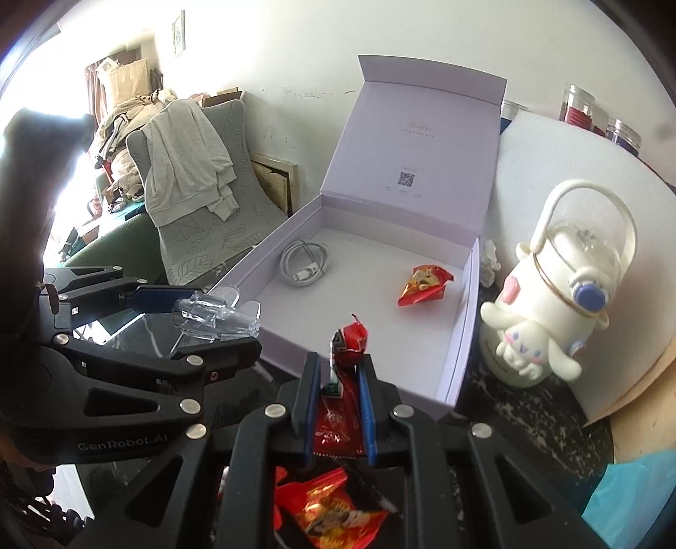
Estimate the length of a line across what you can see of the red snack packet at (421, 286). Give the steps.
Actual span ≈ 4.0 cm
Edges: (408, 280), (442, 297)
Apparent span = sqrt((442 - 408)^2 + (297 - 280)^2) = 38 px
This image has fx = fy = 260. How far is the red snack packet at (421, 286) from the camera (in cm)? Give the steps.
Depth = focal length * actual span / apparent span = 260 * 4.0 / 38 = 27.4 cm
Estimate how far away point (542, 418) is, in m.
0.180
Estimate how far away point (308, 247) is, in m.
0.323
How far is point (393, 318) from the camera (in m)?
0.270
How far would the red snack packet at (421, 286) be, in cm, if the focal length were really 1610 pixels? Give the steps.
Depth = focal length * actual span / apparent span = 1610 * 4.0 / 38 = 169.5 cm
